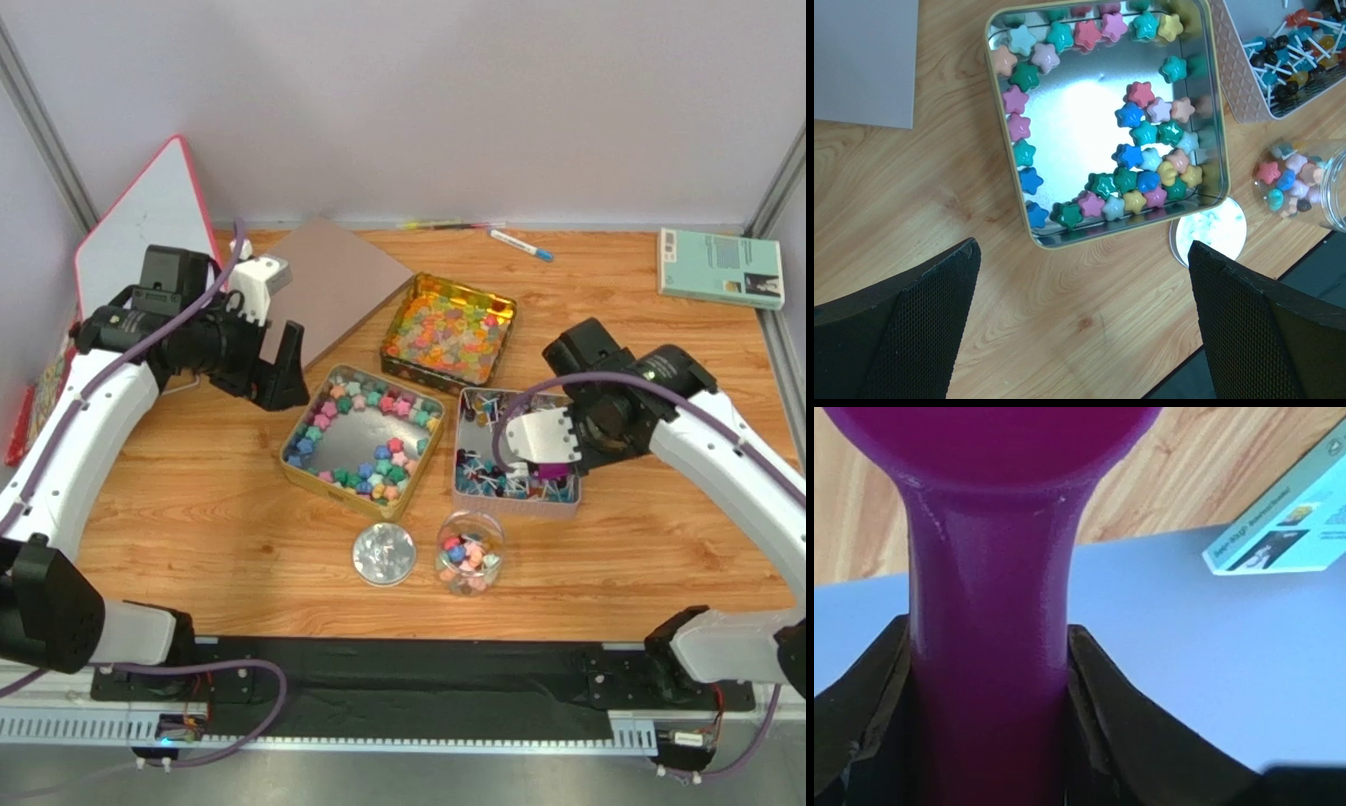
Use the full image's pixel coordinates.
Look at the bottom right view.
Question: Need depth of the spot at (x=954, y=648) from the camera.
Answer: 0.103 m.

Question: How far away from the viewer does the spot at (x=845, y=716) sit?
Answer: 0.088 m.

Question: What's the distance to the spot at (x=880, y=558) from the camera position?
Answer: 0.455 m.

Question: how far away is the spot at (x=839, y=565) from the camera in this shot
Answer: 0.446 m.

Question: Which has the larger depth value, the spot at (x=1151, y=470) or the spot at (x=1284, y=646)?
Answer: The spot at (x=1284, y=646).

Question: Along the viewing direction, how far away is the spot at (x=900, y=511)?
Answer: 0.417 m.

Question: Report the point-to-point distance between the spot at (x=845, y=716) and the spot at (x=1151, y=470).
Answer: 0.410 m.

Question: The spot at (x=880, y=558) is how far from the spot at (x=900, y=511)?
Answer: 0.049 m.

